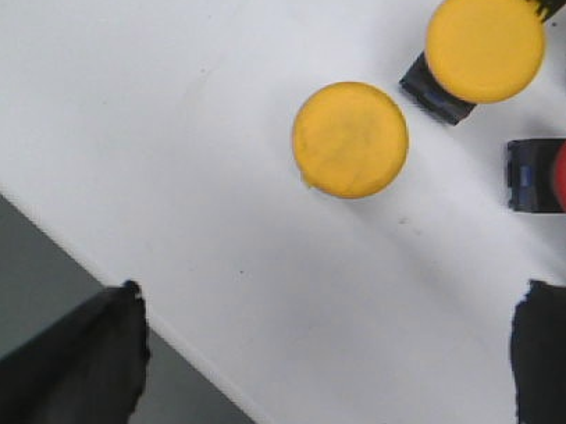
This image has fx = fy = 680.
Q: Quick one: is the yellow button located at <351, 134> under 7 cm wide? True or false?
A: True.
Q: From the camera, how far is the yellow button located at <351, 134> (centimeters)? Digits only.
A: 21.9
